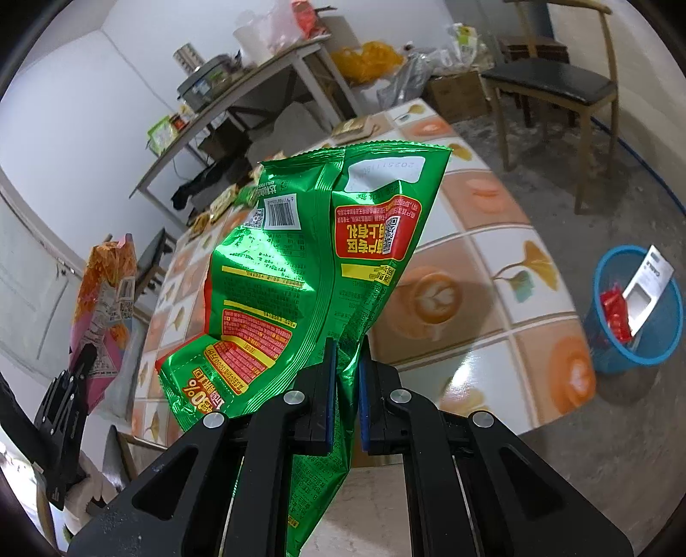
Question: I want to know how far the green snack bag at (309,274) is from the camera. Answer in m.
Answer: 0.135 metres

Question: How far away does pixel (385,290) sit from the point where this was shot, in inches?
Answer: 4.3 inches

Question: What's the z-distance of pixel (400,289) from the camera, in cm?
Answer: 19.0 centimetres

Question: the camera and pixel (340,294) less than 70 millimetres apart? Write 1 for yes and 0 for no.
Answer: 0

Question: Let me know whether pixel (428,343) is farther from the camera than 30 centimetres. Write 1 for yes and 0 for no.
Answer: 0

